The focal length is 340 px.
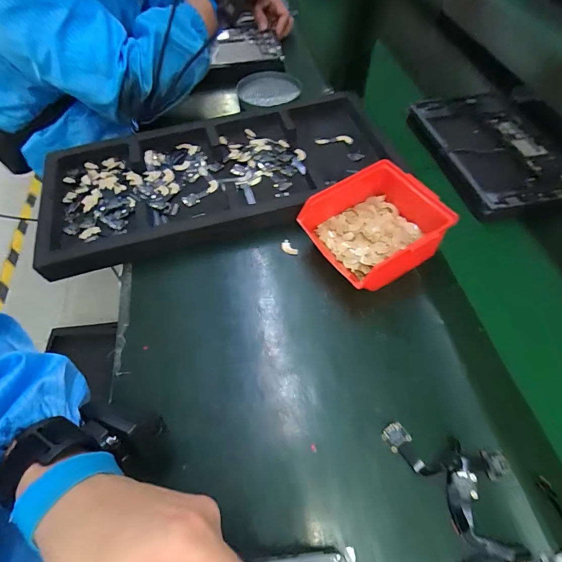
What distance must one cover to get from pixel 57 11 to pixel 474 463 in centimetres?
69.7

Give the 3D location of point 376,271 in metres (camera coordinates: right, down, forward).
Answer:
(0.097, -0.010, 0.348)

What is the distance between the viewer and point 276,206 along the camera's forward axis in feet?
1.41

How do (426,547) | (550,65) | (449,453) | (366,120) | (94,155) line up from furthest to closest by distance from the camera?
1. (550,65)
2. (366,120)
3. (94,155)
4. (449,453)
5. (426,547)

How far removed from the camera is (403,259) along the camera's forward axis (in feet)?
1.17

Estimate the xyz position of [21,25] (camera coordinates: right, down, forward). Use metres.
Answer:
(-0.337, -0.332, 0.446)

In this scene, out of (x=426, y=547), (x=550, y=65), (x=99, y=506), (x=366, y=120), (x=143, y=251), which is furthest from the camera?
(x=550, y=65)

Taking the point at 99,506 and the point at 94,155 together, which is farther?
the point at 94,155

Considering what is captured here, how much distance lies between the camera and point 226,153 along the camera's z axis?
0.51 m

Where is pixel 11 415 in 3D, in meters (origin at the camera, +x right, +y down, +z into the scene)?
(-0.175, 0.087, 0.223)

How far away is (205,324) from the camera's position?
1.245 feet

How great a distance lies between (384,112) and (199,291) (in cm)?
47.1

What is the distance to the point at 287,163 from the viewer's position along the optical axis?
19.49 inches

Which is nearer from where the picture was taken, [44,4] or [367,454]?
[367,454]

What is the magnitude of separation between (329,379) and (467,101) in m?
0.51

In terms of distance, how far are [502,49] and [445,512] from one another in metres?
1.36

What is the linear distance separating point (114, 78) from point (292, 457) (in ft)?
1.74

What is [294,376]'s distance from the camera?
34.3 centimetres

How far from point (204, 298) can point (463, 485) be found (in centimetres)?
30.5

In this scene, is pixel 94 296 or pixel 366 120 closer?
pixel 366 120

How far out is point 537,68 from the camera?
1110mm

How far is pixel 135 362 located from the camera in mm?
356

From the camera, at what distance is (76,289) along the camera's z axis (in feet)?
3.80
